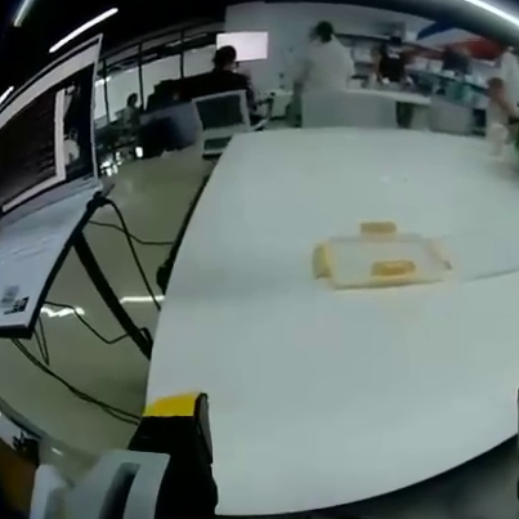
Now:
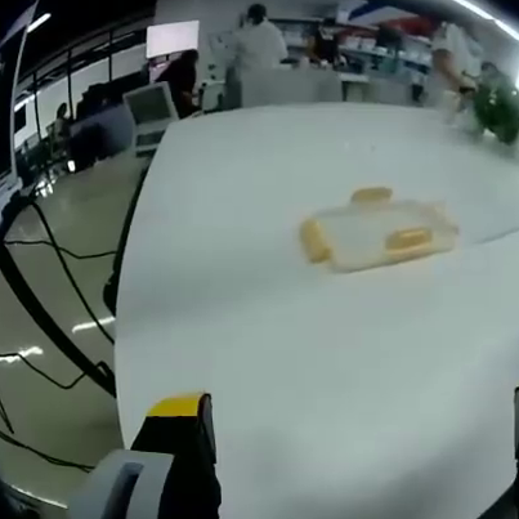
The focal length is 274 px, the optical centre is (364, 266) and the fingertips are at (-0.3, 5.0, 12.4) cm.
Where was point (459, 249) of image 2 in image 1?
[448, 281]
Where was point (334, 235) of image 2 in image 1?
[337, 258]
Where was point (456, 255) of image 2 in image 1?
[444, 287]
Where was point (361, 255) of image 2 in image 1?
[353, 277]
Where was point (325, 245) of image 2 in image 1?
[326, 265]
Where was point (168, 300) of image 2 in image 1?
[203, 292]
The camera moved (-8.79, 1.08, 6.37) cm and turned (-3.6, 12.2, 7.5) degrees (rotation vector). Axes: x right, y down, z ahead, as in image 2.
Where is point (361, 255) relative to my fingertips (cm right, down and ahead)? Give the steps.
Match in image 1: (353, 277)
Lens distortion: small
Corrected for the turn = (353, 277) rotated by (3.6, -12.2, -7.5) degrees = (294, 265)
Disparity in x = 294 - 361 = -67 px
Pixels from centre = 294 - 364 = -70 px
Depth = (focal length · move right - pixels from centre · move ahead) / disparity = (274 · (-8.79) - (-70) · 6.37) / (-67) = (-2408.46 - (-445.9)) / (-67) = -1962.56 / (-67) = 29.3 cm
Right of the camera = (x - centre x) · depth / focal length = (361 - 364) · 29.3 / 274 = -0.3 cm
Down from the camera = (y - centre y) · depth / focal length = (255 - 266) · 29.3 / 274 = -1.2 cm
Offset = (right, down, depth) - fingertips = (-0.3, -1.2, 29.3) - (-0.3, 5.0, 12.4) = (0.0, -6.2, 16.9) cm
Between the fingers? no
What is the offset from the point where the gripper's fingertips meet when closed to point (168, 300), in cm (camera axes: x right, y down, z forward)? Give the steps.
Match in image 1: (203, 292)
Lens distortion: too large to triangulate
Depth by eye ≈ 21.6 cm
Right of the camera ≈ -19.3 cm
Down from the camera ≈ 3.3 cm
Offset = (right, down, depth) - fingertips = (-19.3, 3.3, 21.6) - (-0.3, 5.0, 12.4) = (-19.0, -1.7, 9.2) cm
Between the fingers? no
